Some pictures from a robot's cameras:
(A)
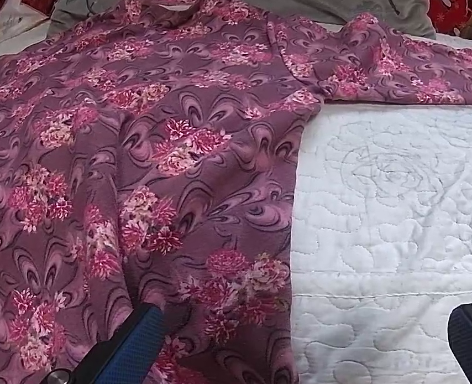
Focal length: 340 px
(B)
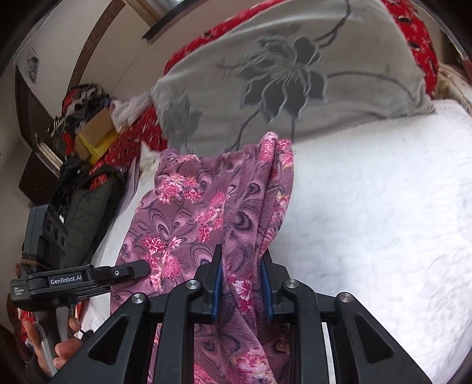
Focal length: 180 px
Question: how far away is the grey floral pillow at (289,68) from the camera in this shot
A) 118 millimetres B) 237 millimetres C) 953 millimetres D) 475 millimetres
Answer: B)

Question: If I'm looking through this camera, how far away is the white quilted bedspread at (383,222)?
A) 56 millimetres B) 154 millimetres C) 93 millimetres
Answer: B)

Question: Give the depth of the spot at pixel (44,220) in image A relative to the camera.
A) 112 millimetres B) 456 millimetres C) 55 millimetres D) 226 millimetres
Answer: D)

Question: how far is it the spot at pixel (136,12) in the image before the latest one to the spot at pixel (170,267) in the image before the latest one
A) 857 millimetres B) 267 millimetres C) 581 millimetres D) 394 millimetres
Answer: D)

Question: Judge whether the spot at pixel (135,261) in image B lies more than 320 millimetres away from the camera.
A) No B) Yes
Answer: A)

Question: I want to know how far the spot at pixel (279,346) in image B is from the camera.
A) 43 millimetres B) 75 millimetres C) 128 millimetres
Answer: B)

